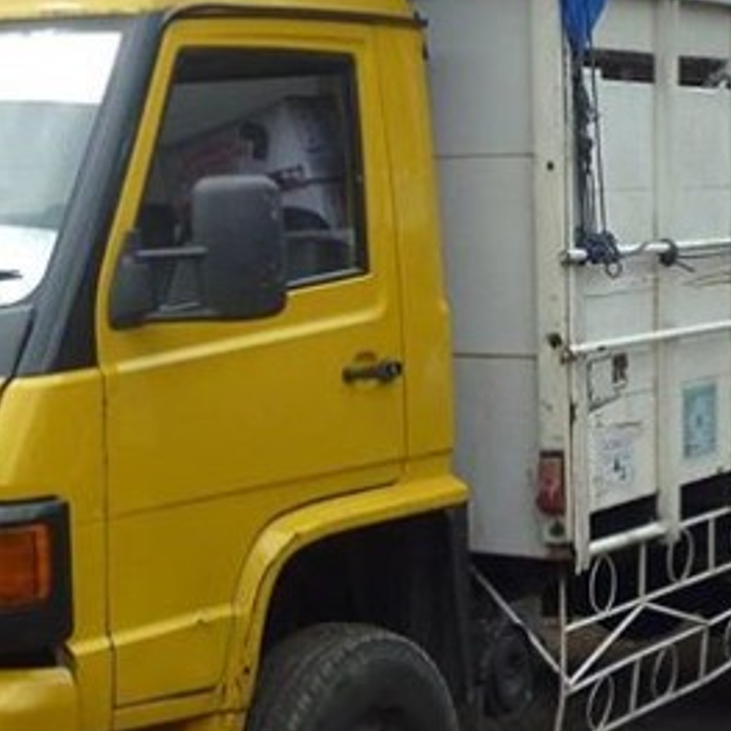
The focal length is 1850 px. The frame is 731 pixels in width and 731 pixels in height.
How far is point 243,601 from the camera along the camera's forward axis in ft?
12.6

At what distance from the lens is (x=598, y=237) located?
463 cm

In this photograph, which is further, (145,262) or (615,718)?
(615,718)

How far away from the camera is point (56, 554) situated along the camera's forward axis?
339 cm

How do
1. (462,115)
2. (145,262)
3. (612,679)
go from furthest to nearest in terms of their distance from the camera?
(612,679) → (462,115) → (145,262)

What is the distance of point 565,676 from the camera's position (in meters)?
4.89

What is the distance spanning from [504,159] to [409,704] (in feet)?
4.33

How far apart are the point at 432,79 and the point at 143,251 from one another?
1.28 m

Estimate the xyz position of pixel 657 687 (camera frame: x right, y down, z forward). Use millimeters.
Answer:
(893, 989, 5839)

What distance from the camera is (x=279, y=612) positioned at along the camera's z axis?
14.2 ft

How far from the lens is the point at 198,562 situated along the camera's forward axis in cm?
376

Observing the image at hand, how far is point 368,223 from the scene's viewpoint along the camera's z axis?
167 inches

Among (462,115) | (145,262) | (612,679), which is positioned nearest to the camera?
(145,262)

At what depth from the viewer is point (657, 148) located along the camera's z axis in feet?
16.4

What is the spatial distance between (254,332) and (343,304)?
0.32 metres

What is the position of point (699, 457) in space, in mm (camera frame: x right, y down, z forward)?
(928, 253, 5275)

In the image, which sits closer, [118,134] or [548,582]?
[118,134]

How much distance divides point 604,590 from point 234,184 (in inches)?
81.8

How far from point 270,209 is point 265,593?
2.69ft

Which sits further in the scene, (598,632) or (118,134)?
(598,632)

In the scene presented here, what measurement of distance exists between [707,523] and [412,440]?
1.51m

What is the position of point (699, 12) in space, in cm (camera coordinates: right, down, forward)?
(94, -99, 524)

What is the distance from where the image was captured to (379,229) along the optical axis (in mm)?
4256
